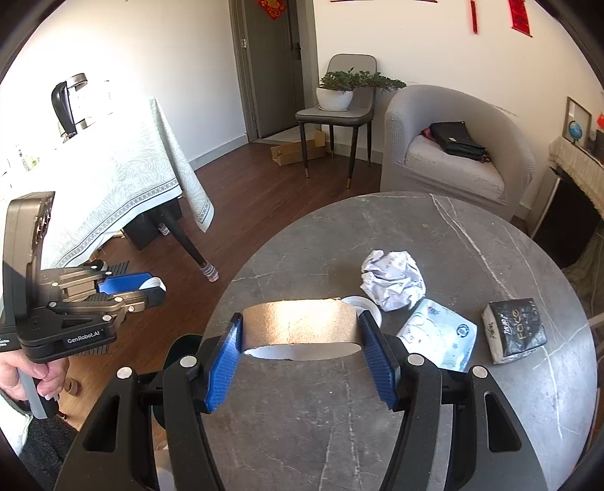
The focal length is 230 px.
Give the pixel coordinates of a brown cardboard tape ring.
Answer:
(300,328)

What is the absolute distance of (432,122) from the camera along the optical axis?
1.01 metres

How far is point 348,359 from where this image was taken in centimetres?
16.1

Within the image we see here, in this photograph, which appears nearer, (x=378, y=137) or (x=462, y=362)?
(x=462, y=362)

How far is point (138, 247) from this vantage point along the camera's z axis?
1095mm

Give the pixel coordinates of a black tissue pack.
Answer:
[515,329]

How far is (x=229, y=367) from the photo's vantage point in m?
0.09

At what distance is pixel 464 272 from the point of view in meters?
0.21

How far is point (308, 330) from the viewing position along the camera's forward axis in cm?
9.8

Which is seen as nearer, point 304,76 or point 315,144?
point 315,144

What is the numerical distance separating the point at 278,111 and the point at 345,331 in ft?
8.78

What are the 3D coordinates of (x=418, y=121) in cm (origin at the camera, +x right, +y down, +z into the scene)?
(59.4, -67.7, 93.1)

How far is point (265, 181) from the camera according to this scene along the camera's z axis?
4.877 ft

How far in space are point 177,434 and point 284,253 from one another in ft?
0.69

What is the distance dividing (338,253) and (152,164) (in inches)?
20.50

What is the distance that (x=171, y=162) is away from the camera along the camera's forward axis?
0.51 m

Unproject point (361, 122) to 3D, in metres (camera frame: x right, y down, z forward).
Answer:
(0.328, -0.719, 1.082)

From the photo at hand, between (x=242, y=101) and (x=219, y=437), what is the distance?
2469 mm

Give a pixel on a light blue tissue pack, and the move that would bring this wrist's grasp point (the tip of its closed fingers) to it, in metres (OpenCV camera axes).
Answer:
(440, 334), offset (0.106, 0.025, 0.019)

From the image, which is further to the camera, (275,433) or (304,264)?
(304,264)

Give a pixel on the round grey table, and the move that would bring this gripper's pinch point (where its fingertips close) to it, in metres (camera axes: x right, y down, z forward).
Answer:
(472, 234), offset (0.226, -0.063, 0.117)

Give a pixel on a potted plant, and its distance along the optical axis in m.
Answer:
(340,94), 1.073 m

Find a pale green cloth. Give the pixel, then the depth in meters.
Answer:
[113, 181], 0.408 meters
